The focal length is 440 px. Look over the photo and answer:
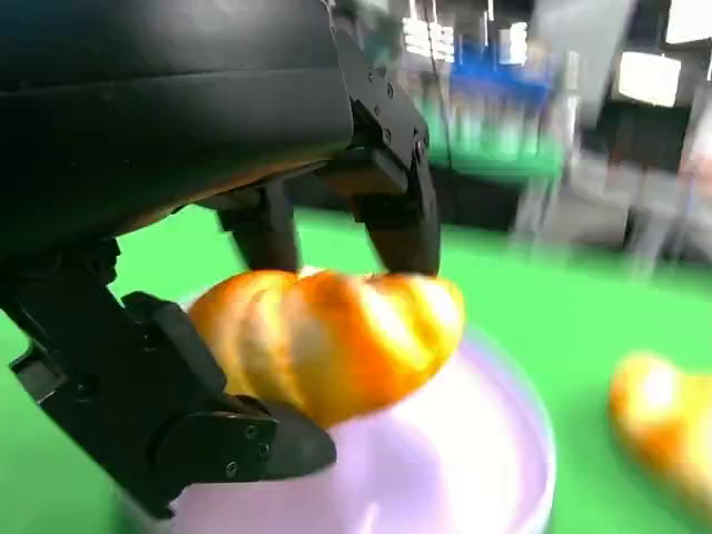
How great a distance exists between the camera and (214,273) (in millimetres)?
338

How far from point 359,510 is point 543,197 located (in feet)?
3.229

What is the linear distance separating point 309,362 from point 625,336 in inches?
13.15

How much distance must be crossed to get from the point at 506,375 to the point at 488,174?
0.821 meters

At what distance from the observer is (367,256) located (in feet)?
1.403

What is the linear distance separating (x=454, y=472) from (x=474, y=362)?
8.2cm

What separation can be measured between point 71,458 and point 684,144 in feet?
4.395

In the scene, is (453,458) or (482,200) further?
(482,200)

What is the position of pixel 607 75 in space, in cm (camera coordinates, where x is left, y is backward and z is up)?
(-64.7, -113.9, 51.1)

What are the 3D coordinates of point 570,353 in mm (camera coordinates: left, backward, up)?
(-150, -315, -61)

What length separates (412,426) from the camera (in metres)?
0.215

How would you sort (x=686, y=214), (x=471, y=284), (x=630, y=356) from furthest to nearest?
(x=686, y=214)
(x=471, y=284)
(x=630, y=356)

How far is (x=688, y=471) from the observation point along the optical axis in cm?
19.6

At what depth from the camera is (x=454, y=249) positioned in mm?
490

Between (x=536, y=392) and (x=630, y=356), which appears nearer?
(x=536, y=392)

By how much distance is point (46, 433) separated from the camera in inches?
6.97

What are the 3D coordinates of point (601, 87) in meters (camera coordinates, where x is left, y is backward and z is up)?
(-0.632, -1.146, 0.481)

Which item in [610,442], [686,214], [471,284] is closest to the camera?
[610,442]

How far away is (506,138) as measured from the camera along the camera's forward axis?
3.280ft

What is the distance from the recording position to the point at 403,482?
0.182 metres

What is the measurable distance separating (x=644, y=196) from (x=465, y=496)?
1.066 m

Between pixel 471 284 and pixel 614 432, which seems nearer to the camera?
pixel 614 432

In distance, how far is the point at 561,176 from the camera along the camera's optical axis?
100.5 centimetres
